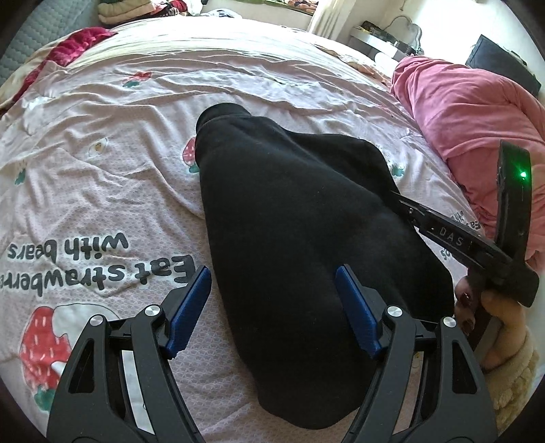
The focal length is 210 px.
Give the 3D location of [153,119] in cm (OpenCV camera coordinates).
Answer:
(-15.8, -13.0, 22.4)

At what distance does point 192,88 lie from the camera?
0.28 m

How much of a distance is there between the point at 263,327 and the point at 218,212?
80mm

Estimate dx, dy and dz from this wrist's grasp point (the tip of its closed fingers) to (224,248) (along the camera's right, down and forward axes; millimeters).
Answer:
(-30, -15, 2)

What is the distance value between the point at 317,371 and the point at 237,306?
63 mm

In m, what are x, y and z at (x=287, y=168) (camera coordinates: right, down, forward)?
(0.011, -0.036, 0.150)

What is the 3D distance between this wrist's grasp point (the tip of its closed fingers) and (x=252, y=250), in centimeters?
2.0

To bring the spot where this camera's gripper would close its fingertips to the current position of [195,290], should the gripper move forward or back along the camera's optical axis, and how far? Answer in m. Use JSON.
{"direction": "back", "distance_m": 0.039}

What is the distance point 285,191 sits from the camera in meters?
0.14

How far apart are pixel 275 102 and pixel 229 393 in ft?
1.19

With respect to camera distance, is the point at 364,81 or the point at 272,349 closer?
the point at 272,349

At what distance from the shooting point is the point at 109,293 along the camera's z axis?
0.389 ft

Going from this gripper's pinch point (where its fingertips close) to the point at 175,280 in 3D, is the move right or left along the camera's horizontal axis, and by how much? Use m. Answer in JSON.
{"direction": "left", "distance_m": 0.073}

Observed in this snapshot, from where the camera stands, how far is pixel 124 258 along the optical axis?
13.8 centimetres

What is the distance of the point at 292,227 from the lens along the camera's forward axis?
0.13m

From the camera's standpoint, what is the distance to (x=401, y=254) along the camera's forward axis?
139 mm

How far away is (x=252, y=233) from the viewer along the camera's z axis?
12.8cm

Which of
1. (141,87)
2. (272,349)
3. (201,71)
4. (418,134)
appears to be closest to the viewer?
(272,349)

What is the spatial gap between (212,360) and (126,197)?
16.1cm

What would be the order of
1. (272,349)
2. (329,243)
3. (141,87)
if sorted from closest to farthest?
(272,349), (329,243), (141,87)

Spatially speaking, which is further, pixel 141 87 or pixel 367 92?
pixel 367 92

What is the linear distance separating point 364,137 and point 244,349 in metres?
0.35

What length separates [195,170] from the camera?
0.20 m

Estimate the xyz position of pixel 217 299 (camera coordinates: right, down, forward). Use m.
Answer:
(-0.040, 0.060, 0.143)

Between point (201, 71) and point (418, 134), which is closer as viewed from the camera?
point (201, 71)

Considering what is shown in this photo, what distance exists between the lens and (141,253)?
147 millimetres
